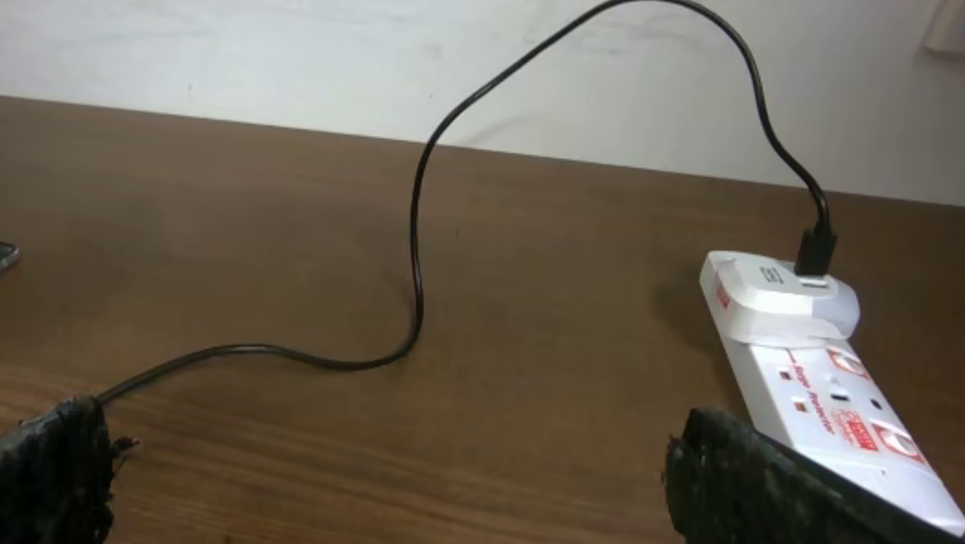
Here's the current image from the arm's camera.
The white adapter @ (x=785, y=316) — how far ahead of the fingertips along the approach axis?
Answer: 20.0 centimetres.
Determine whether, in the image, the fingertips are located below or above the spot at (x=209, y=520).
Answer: Above.
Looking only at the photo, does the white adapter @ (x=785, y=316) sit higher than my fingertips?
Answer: Yes.
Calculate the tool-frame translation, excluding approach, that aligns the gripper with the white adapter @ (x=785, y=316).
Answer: 21.0 centimetres right, then 11.4 centimetres down.
